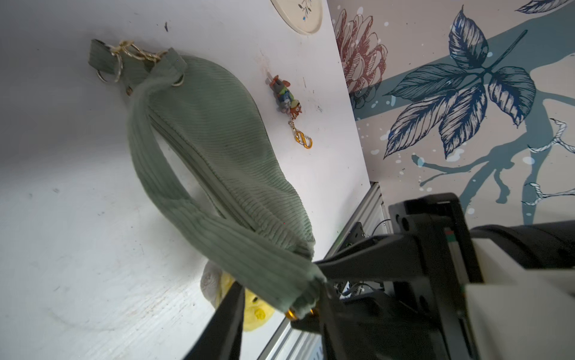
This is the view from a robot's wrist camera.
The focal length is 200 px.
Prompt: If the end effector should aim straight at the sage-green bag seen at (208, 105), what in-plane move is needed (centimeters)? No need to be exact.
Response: left: 9 / up: 5

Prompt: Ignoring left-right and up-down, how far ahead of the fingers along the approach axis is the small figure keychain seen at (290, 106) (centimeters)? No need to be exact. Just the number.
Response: 33

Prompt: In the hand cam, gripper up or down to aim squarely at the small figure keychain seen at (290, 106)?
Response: up

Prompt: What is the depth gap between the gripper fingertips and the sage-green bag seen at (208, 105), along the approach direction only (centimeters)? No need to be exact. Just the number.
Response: 20

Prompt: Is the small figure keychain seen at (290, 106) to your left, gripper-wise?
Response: Nope.

